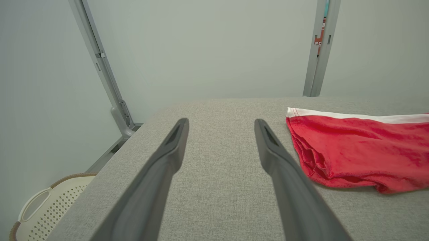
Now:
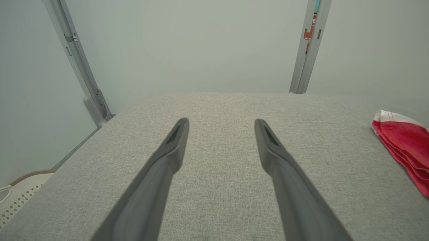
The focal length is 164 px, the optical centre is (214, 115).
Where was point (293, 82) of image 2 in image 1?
[306, 86]
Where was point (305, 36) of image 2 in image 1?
[316, 41]
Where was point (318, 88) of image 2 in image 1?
[332, 91]
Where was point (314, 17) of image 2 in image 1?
[324, 21]
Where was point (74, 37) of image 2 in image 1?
[102, 54]
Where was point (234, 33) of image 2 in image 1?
[247, 43]
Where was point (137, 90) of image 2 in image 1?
[157, 99]
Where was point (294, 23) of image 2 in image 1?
[304, 30]
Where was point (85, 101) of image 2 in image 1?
[112, 111]
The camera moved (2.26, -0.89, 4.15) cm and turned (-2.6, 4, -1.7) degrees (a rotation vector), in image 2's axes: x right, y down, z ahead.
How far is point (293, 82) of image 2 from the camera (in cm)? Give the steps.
Match in image 1: (306, 86)
Lens distortion: small
Corrected for the turn = (306, 86) rotated by (2.6, -4, 1.7) degrees = (293, 82)
Shift in x = 293 - 293 = 0 px, too small to triangulate
Estimated depth ≈ 72.1 cm
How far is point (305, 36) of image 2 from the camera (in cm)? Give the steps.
Match in image 1: (316, 41)
Lens distortion: small
Corrected for the turn = (316, 41) rotated by (2.6, -4, 1.7) degrees = (305, 38)
Shift in y = 38 - 36 = 2 px, too small to triangulate
Estimated depth ≈ 61.8 cm
